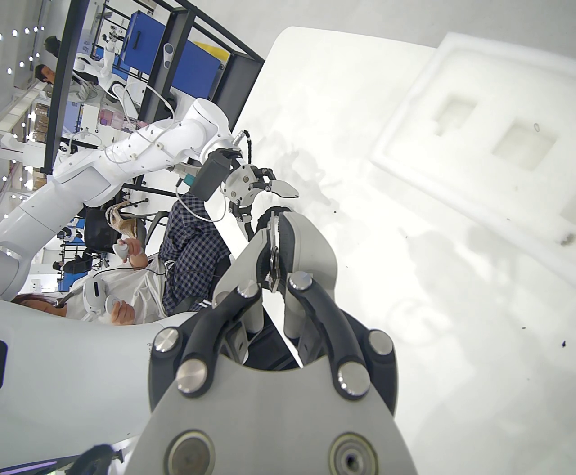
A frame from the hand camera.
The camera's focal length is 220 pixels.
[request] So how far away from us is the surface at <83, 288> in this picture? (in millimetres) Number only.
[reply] 769
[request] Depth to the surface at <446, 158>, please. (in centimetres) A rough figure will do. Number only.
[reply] 28
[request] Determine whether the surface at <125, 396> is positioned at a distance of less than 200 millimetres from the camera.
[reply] No.
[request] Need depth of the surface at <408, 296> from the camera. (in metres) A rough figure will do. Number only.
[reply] 0.33
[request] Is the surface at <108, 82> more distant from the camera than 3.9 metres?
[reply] No.
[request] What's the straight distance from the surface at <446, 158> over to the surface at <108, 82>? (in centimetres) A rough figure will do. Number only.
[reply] 326
